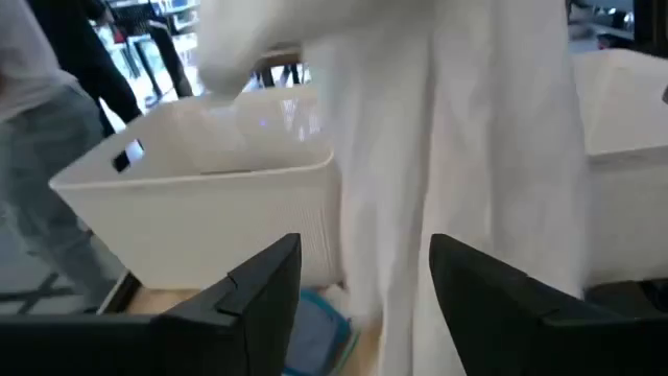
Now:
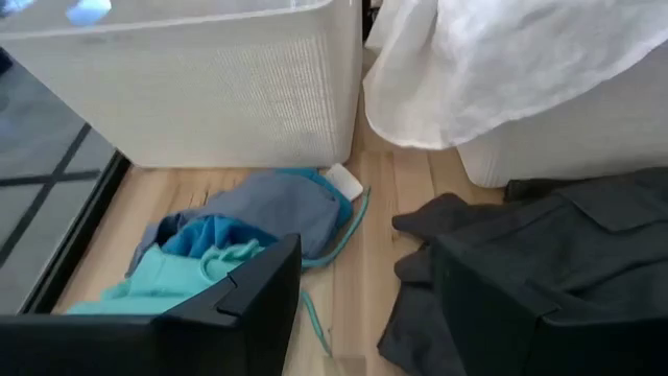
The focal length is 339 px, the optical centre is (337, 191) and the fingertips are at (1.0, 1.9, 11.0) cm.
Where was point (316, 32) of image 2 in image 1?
[320, 186]
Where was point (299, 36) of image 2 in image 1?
[307, 188]
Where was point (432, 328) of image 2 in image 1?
out of view
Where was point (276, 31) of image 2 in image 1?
[288, 184]
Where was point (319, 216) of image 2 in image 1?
[318, 339]
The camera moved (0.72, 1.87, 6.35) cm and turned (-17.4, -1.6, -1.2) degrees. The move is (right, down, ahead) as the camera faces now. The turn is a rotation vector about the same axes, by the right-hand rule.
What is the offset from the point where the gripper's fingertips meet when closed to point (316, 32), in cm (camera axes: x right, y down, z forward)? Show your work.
Match in image 1: (320, 186)
Lens distortion: small
Corrected for the turn = (320, 186) rotated by (17.4, 1.6, 1.2) degrees = (330, 79)
Disparity in y = 79 - 32 = 47 px
Pixels from centre = 79 - 191 = -112 px
Depth = (focal length · move down - pixels from centre · move ahead) / disparity = (339 · 1.87 - (-112) · 6.35) / 47 = (633.93 - (-711.2)) / 47 = 1345.13 / 47 = 28.6 cm
Right of the camera = (x - centre x) · depth / focal length = (316 - 337) · 28.6 / 339 = -1.8 cm
Down from the camera = (y - centre y) · depth / focal length = (32 - 191) · 28.6 / 339 = -13.4 cm
Offset = (right, down, depth) - fingertips = (-1.8, -13.4, 28.6) - (1.0, 1.9, 11.0) = (-2.8, -15.3, 17.6) cm
If I closed now, would that point be between the fingertips? no
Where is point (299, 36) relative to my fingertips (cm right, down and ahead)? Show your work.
Match in image 1: (307, 188)
Lens distortion: small
Corrected for the turn = (307, 188) rotated by (17.4, 1.6, 1.2) degrees = (317, 81)
Disparity in y = 81 - 36 = 45 px
Pixels from centre = 81 - 191 = -110 px
Depth = (focal length · move down - pixels from centre · move ahead) / disparity = (339 · 1.87 - (-110) · 6.35) / 45 = (633.93 - (-698.5)) / 45 = 1332.43 / 45 = 29.6 cm
Right of the camera = (x - centre x) · depth / focal length = (299 - 337) · 29.6 / 339 = -3.3 cm
Down from the camera = (y - centre y) · depth / focal length = (36 - 191) · 29.6 / 339 = -13.5 cm
Offset = (right, down, depth) - fingertips = (-3.3, -13.5, 29.6) - (1.0, 1.9, 11.0) = (-4.3, -15.4, 18.6) cm
If I closed now, would that point be between the fingertips? no
